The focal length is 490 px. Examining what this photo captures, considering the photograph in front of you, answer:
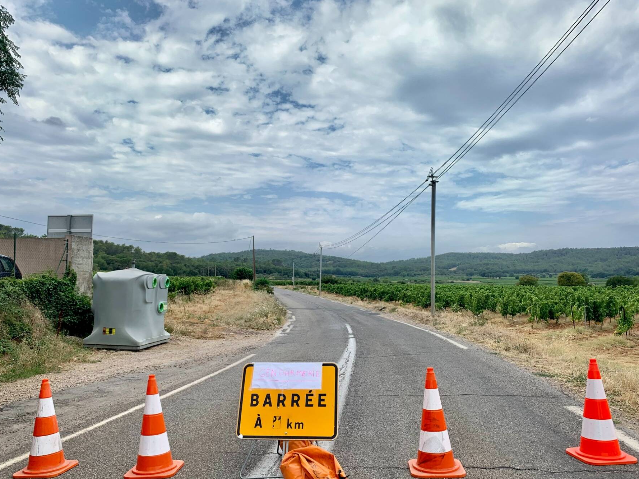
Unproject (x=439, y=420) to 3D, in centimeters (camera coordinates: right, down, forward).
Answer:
(107, 161, 433)

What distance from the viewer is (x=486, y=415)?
19.4ft

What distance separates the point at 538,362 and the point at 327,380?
24.6 ft

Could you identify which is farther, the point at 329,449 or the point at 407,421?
the point at 407,421

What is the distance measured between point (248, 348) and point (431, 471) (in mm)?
10778

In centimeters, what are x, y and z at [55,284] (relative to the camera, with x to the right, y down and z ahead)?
(-717, 123, 1306)

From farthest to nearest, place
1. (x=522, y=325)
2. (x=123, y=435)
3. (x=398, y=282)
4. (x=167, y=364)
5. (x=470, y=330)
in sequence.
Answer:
(x=398, y=282) > (x=522, y=325) > (x=470, y=330) > (x=167, y=364) > (x=123, y=435)

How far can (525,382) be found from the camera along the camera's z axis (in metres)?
8.12

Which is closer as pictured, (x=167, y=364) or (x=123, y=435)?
(x=123, y=435)

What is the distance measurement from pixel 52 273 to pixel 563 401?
13.0 meters

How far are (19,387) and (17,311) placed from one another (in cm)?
361

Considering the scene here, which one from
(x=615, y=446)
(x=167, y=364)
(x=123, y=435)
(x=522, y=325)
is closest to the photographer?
(x=615, y=446)

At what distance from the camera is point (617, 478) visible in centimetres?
403

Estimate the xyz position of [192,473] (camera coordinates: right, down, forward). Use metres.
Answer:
(-1.11, 2.04, 4.20)

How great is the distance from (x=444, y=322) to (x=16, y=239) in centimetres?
1778

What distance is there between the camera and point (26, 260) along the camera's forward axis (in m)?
15.4

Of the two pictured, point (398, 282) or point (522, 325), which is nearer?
point (522, 325)

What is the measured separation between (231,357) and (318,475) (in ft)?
27.6

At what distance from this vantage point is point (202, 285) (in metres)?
51.0

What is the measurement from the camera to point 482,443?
4.87 metres

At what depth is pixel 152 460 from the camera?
13.8ft

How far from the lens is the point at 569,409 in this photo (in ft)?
20.5

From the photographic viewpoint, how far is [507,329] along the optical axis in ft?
73.5
